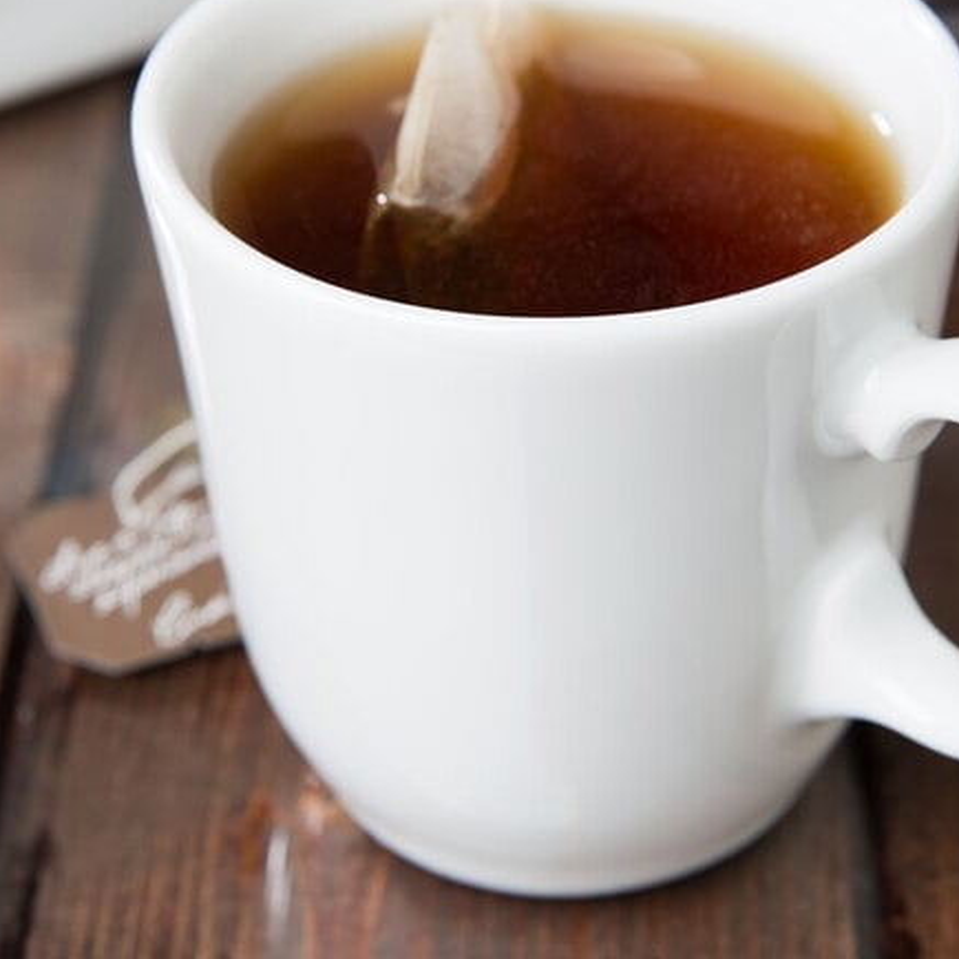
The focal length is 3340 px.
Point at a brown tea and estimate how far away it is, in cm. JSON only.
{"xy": [577, 175], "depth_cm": 35.9}
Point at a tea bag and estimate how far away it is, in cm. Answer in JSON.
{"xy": [449, 144], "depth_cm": 35.2}
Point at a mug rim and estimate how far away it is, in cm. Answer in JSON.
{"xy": [734, 303], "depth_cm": 30.5}
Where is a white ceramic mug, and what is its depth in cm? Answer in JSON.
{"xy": [613, 460], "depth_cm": 31.2}
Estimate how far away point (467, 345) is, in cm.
30.4
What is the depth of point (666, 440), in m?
0.31
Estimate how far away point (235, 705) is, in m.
0.38
